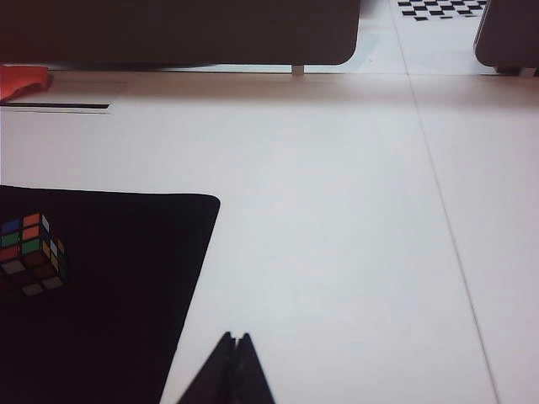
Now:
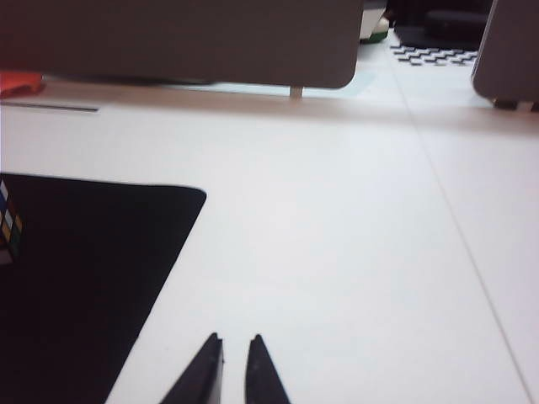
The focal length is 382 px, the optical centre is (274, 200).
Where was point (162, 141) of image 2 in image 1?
[173, 140]
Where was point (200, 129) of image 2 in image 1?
[207, 122]
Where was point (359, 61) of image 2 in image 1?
[362, 21]
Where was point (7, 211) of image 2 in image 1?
[51, 241]
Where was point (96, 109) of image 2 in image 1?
[107, 106]
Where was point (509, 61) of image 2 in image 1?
[512, 28]
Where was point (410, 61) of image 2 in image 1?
[415, 15]
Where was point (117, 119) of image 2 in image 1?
[128, 117]
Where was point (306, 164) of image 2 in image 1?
[310, 158]
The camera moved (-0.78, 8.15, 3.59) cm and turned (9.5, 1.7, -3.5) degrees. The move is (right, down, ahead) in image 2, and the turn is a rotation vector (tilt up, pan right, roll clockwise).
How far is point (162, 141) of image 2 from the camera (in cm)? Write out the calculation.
In image 1: (173, 140)
Lens distortion: small
Corrected for the turn = (173, 140) rotated by (-9.5, -1.7, 3.5) degrees = (164, 197)
Shift in y = 197 - 141 = 56 px
Pixels from centre = 197 - 200 = -3 px
Depth = (focal length * move down - pixels from centre * move ahead) / shift = (382 * 8.15 - (-3) * 3.59) / 56 = (3113.3 - (-10.77)) / 56 = 3124.07 / 56 = 55.8 cm
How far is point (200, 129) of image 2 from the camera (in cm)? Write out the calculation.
In image 1: (207, 122)
Lens distortion: small
Corrected for the turn = (207, 122) rotated by (-9.5, -1.7, 3.5) degrees = (200, 182)
Shift in y = 182 - 129 = 53 px
Pixels from centre = 182 - 200 = -18 px
Depth = (focal length * move down - pixels from centre * move ahead) / shift = (382 * 8.15 - (-18) * 3.59) / 53 = (3113.3 - (-64.62)) / 53 = 3177.92 / 53 = 60.0 cm
